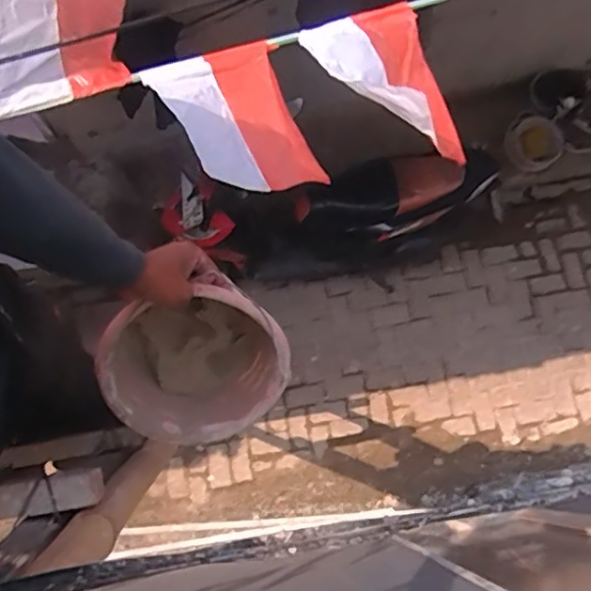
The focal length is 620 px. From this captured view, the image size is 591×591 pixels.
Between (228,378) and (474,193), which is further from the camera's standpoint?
(474,193)

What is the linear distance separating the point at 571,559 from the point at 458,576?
0.698 m

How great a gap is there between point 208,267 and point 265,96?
246 millimetres

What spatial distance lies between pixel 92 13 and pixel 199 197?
1.750m

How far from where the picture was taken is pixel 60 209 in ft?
1.906

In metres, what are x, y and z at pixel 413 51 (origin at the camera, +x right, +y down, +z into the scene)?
(0.114, -0.235, 0.600)

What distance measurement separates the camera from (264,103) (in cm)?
54.1

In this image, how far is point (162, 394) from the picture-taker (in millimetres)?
873

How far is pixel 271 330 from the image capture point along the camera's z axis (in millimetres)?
785

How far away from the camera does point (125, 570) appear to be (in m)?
0.324

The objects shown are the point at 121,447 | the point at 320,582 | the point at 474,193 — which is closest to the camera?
the point at 121,447

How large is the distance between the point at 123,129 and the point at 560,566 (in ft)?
7.717

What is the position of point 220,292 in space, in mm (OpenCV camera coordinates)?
(-92, -3, 756)

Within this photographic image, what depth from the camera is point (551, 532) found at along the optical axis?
242.2 centimetres

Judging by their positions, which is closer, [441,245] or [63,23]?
[63,23]

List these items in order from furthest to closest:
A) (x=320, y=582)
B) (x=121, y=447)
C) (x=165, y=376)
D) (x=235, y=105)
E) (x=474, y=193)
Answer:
(x=474, y=193) > (x=320, y=582) > (x=121, y=447) > (x=165, y=376) > (x=235, y=105)

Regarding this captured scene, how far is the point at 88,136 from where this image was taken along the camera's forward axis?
2.649m

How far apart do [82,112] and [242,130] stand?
2.297m

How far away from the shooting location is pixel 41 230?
1.867 feet

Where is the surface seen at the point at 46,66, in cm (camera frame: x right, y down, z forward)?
(-22.4, -20.6, 55.5)

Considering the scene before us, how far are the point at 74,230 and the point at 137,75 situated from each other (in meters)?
0.157

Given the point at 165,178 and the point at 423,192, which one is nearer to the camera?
the point at 423,192

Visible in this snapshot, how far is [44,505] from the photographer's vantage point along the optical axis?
678 millimetres
